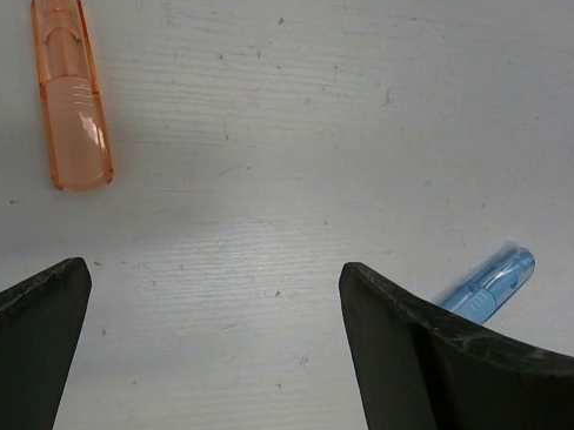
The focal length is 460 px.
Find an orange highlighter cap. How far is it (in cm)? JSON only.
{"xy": [68, 86], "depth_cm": 19.3}
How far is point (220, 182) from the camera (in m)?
0.229
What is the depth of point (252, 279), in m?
0.243
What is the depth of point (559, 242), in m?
0.285
